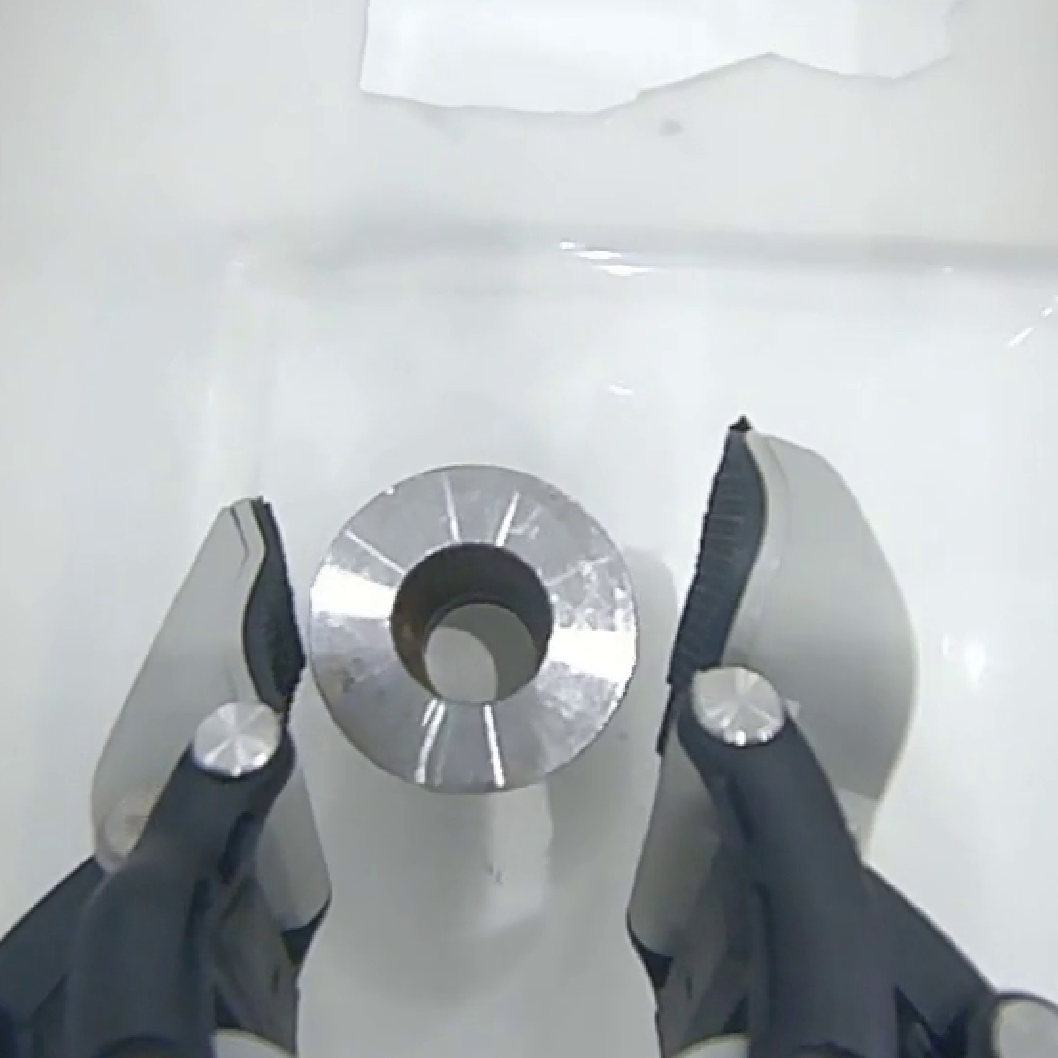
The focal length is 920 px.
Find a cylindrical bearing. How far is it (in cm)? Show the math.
Location: (516, 574)
Edge pixels: (309, 629), (635, 629)
Size in pixels = 635 - 309 = 326 px
True size: about 3.7 cm
Distance from the camera = focal length * true size / size in pixels = 920 * 3.7 / 326 = 10.4 cm
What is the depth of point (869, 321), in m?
0.171
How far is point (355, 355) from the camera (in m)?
0.168
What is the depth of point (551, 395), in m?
0.167
